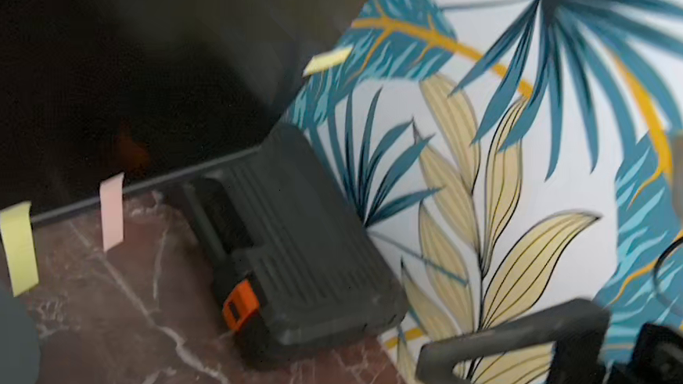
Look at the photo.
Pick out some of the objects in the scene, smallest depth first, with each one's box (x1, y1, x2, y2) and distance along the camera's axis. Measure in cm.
- pink sticky note: [99, 173, 124, 252], 39.4 cm
- black plastic case: [173, 123, 407, 368], 65.2 cm

